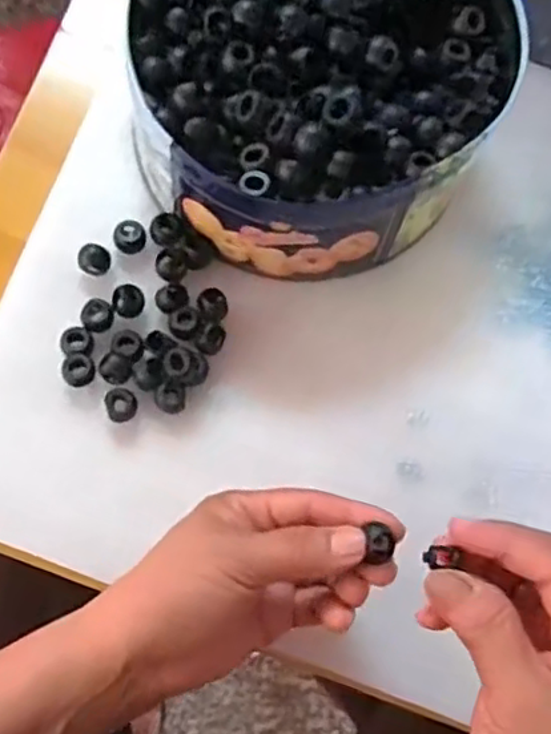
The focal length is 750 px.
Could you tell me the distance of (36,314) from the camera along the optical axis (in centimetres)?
40.9

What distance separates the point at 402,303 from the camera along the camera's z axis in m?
0.436

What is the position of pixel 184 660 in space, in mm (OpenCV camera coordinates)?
(-38, 123, 298)

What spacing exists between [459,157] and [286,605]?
0.228m

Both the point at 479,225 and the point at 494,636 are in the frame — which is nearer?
the point at 494,636

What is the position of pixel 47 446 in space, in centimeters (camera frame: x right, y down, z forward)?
(-12.2, 4.3, 39.2)

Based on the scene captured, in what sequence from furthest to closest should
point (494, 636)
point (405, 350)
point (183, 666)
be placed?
point (405, 350) → point (183, 666) → point (494, 636)

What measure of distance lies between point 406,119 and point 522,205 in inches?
4.02

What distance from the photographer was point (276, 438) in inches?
15.94

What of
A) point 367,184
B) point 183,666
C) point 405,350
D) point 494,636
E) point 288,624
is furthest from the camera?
point 405,350

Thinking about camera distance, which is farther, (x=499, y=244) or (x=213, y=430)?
(x=499, y=244)

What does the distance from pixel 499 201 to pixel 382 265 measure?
78 millimetres

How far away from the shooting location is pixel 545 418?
429 mm

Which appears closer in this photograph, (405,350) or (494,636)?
(494,636)

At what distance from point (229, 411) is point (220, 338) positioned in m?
0.039

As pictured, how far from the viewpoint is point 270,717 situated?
0.820m

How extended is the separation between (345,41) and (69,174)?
0.161 metres

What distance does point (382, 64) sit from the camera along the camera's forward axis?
0.413 metres

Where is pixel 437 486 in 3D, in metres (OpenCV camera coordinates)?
(0.086, 0.066, 0.406)

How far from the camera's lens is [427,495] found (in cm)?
40.4

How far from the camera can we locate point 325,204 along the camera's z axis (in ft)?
1.244

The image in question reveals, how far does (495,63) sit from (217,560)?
0.294 m

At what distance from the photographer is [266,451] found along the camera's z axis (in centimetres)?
40.3
